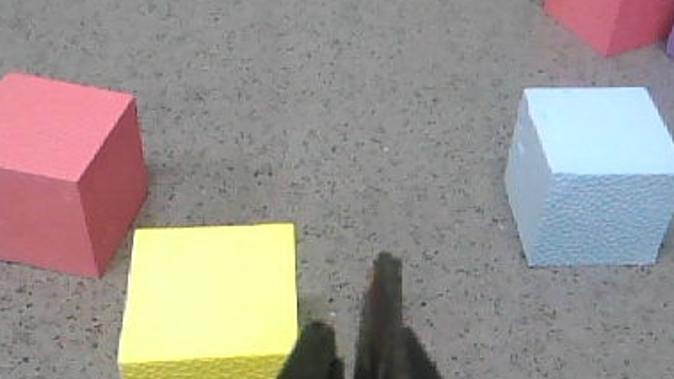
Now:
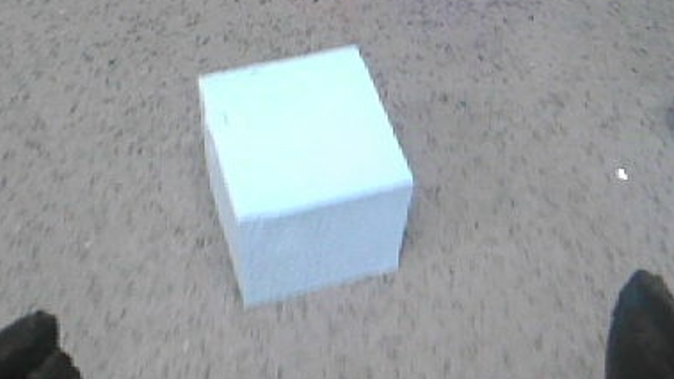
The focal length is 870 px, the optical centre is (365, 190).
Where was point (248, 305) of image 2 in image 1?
[531, 264]
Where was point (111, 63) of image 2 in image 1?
[433, 100]
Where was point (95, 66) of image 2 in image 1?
[422, 101]
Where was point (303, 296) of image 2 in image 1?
[575, 267]
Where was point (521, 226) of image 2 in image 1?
out of view
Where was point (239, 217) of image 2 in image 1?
[553, 173]
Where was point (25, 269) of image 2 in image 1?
[367, 213]
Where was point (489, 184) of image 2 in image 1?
out of view
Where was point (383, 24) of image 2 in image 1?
hidden
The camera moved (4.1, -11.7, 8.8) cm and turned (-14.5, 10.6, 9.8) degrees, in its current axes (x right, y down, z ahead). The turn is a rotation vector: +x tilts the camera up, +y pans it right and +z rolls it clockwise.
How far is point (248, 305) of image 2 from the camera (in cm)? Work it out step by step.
Same point in image 1: (531, 264)
Lens distortion: small
With the camera's turn undone = (531, 264) rotated by (14.5, -10.6, -9.8) degrees = (360, 28)
Disparity in y = 28 - 305 = -277 px
Pixels from centre = 28 - 190 = -162 px
Depth = (focal length * move down - pixels from centre * move ahead) / disparity = (870 * (-11.7) - (-162) * 8.8) / (-277) = (-10179 - (-1425.6)) / (-277) = -8753.4 / (-277) = 31.6 cm
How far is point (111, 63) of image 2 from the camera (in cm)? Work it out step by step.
Same point in image 1: (433, 100)
Lens distortion: small
With the camera's turn undone = (433, 100) rotated by (14.5, -10.6, -9.8) degrees = (233, -131)
Disparity in y = -131 - 63 = -194 px
Pixels from centre = -131 - 190 = -321 px
Depth = (focal length * move down - pixels from centre * move ahead) / disparity = (870 * (-11.7) - (-321) * 8.8) / (-194) = (-10179 - (-2824.8)) / (-194) = -7354.2 / (-194) = 37.9 cm
